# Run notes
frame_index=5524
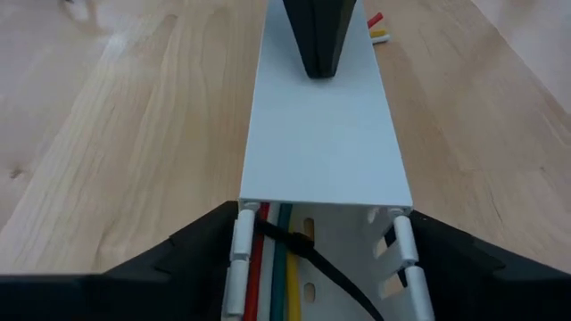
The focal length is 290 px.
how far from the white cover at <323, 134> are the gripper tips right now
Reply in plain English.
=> approx 1.2 inches
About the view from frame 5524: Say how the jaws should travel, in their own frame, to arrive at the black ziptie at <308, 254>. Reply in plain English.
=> 0.1 inches to the left, 0.7 inches down and 0.0 inches forward.
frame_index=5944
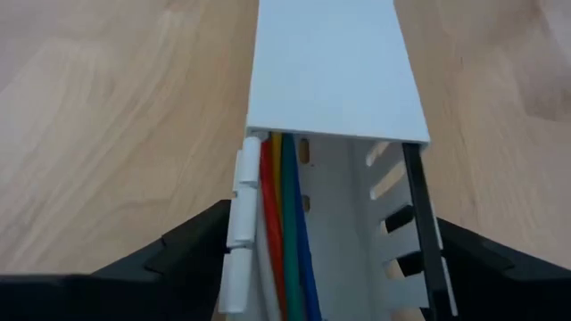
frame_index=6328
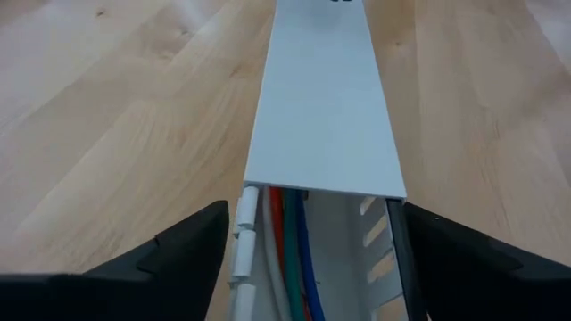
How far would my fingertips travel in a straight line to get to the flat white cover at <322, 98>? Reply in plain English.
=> Estimated at 1.7 inches.
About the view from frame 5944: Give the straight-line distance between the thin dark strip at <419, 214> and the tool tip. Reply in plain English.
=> My estimate: 1.7 inches.
